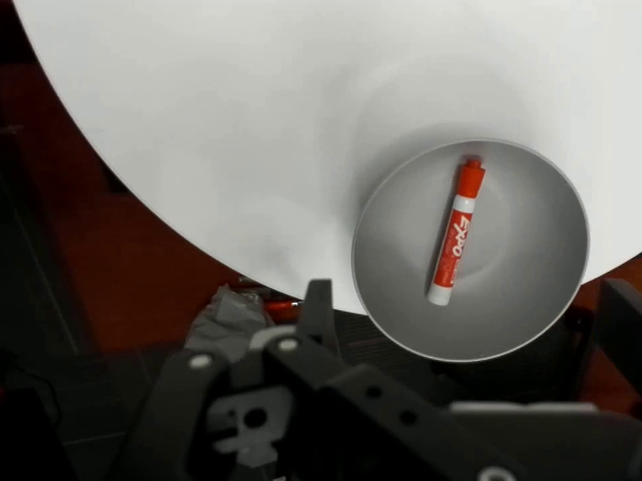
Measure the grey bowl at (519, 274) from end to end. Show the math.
Physical size ≈ 17.1 cm
Opposite edges: (356, 289), (584, 213)
Size in pixels = √((584 - 356)² + (289 - 213)²) = 240 px
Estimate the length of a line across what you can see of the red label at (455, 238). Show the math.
Physical size ≈ 6.3 cm
Opposite edges: (441, 286), (463, 212)
Size in pixels = √((463 - 441)² + (286 - 212)²) = 77 px
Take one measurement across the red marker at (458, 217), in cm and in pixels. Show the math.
Physical size ≈ 12.2 cm
Opposite edges: (435, 304), (475, 159)
Size in pixels = √((475 - 435)² + (304 - 159)²) = 150 px
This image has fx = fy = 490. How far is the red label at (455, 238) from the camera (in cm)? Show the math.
Depth = focal length · physical size / size in pixels = 490 · 6.3 / 77 = 40.1 cm
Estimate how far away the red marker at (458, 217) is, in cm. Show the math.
Depth = focal length · physical size / size in pixels = 490 · 12.2 / 150 = 39.9 cm
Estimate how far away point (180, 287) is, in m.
1.169
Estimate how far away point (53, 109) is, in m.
1.003
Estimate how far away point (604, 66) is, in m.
0.383
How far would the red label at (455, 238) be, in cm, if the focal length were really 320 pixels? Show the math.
Depth = focal length · physical size / size in pixels = 320 · 6.3 / 77 = 26.2 cm
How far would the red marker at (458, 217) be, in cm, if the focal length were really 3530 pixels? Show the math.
Depth = focal length · physical size / size in pixels = 3530 · 12.2 / 150 = 287.1 cm
